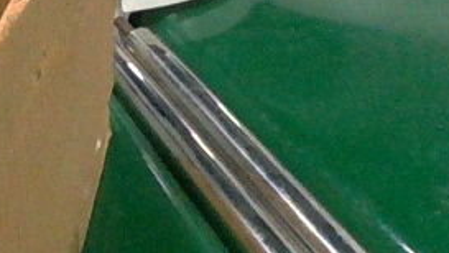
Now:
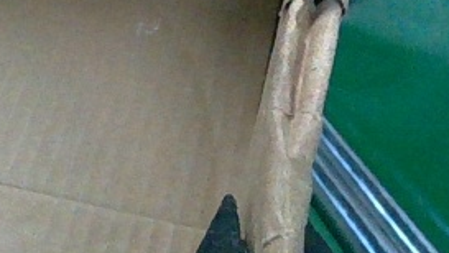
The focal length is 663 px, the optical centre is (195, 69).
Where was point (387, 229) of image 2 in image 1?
[324, 250]
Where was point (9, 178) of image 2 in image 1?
out of view
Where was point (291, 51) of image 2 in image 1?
moved
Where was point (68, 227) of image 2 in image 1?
out of view
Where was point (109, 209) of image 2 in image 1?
out of view
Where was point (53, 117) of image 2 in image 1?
out of view
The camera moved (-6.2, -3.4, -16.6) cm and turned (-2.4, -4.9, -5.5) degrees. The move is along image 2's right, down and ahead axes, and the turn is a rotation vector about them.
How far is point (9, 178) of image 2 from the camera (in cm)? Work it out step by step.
Same point in image 1: out of view, so can't triangulate
Estimated depth ≈ 27.6 cm
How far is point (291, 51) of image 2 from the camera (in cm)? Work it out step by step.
Same point in image 1: it moved, so can't triangulate
Estimated depth ≈ 9.0 cm
